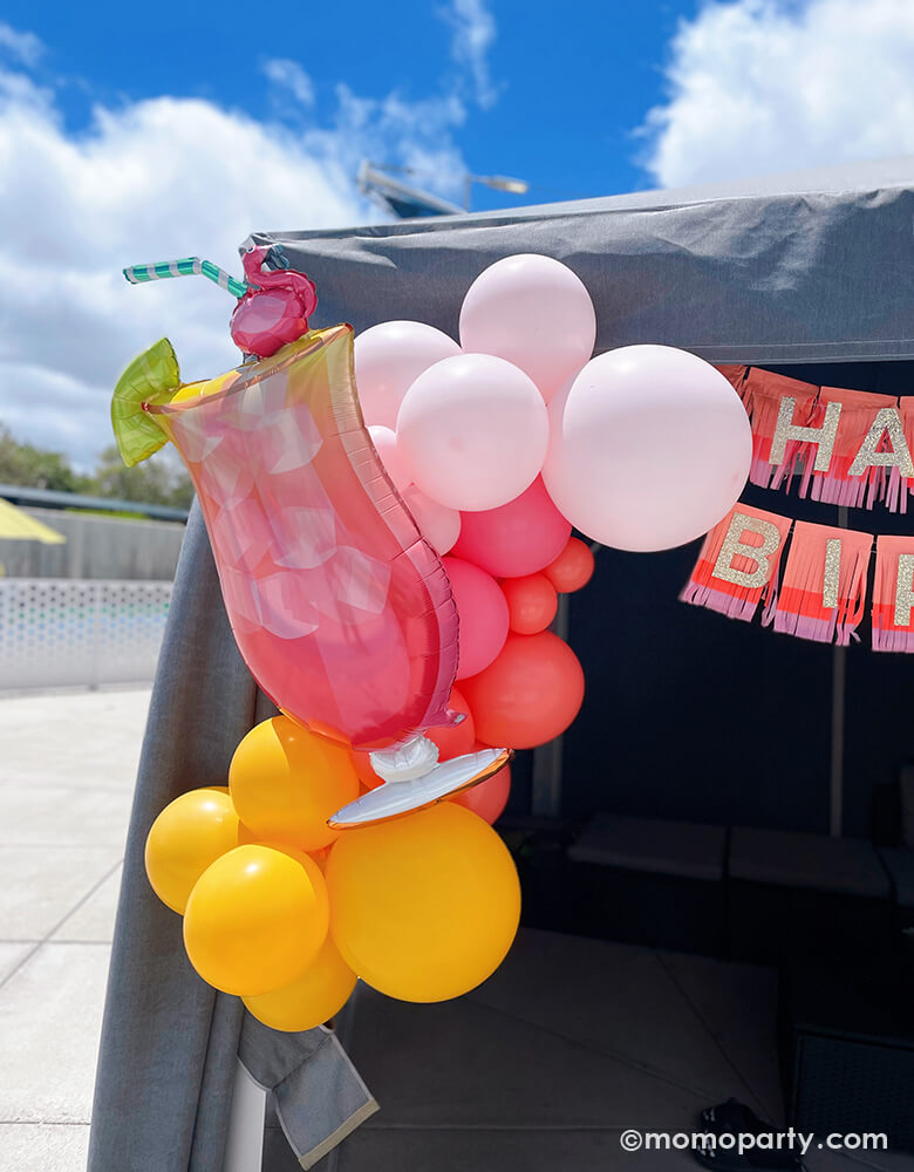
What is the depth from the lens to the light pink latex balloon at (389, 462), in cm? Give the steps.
Opposite edges: (379, 425), (402, 492)
Real size across the line of sight: about 12.1 cm
Size in the image = sqrt((402 - 379)^2 + (492 - 425)^2) = 71 px
Focal length: about 830 px
Distance = focal length * real size / size in the image = 830 * 12.1 / 71 = 141.5 cm
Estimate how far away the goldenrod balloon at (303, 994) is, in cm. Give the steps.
Opposite edges: (264, 1024), (348, 965)
Real size across the line of sight: about 18.3 cm
Size in the image = sqrt((348 - 264)^2 + (1024 - 965)^2) = 103 px
Distance = focal length * real size / size in the image = 830 * 18.3 / 103 = 147.5 cm
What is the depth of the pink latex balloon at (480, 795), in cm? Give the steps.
Opposite edges: (454, 799), (510, 762)
Real size across the line of sight: about 13.3 cm
Size in the image = sqrt((510 - 454)^2 + (799 - 762)^2) = 67 px
Distance = focal length * real size / size in the image = 830 * 13.3 / 67 = 164.8 cm
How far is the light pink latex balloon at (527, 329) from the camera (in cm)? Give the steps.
Opposite edges: (473, 282), (591, 356)
Real size across the line of sight: about 25.0 cm
Size in the image = sqrt((591 - 473)^2 + (356 - 282)^2) = 139 px
Distance = focal length * real size / size in the image = 830 * 25.0 / 139 = 149.3 cm
